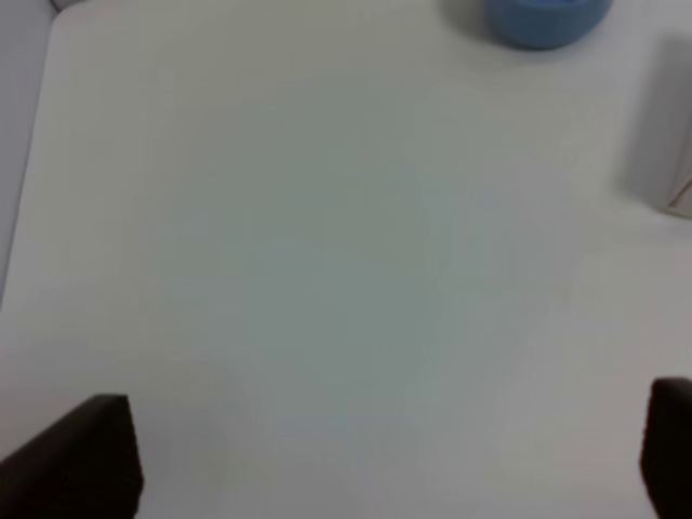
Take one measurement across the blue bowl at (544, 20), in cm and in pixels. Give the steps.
Actual size: about 8.5 cm
Edges: (487, 24), (597, 24)
Size in pixels = 597 - 487 = 110 px
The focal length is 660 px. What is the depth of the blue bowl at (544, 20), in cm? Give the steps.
Distance from the camera = focal length * actual size / size in pixels = 660 * 8.5 / 110 = 51.0 cm
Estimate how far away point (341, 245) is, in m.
0.503
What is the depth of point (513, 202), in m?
0.493
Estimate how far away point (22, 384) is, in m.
0.497
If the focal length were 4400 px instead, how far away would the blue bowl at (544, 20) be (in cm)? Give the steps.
Distance from the camera = focal length * actual size / size in pixels = 4400 * 8.5 / 110 = 340.0 cm
